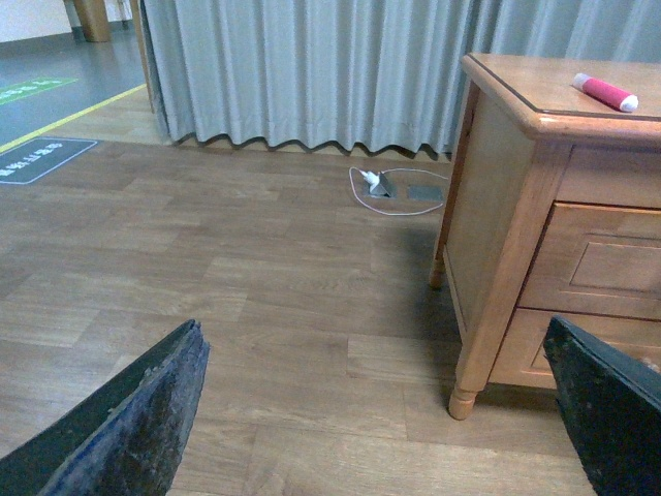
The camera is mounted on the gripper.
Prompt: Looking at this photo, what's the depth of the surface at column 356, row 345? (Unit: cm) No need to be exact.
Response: 85 cm

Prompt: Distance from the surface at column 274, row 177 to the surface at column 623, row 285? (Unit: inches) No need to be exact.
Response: 49 in

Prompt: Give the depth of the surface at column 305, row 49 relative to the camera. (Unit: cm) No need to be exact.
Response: 160 cm

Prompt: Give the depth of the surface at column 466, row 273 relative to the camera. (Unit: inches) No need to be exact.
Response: 27 in

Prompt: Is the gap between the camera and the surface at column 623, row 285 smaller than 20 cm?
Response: no

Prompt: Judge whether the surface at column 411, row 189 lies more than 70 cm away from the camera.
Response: yes

